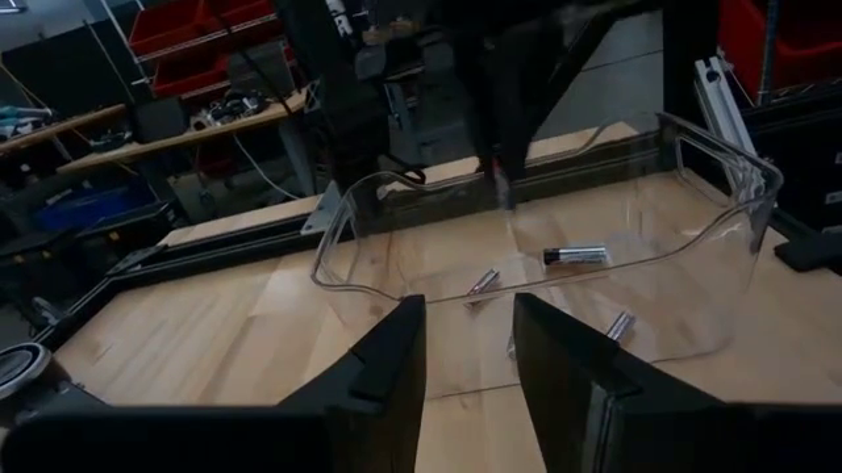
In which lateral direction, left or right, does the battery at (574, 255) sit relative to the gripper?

right

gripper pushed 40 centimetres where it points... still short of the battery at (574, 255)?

no

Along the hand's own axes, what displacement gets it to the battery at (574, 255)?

11.3 centimetres right, then 7.7 centimetres down, then 23.1 centimetres forward

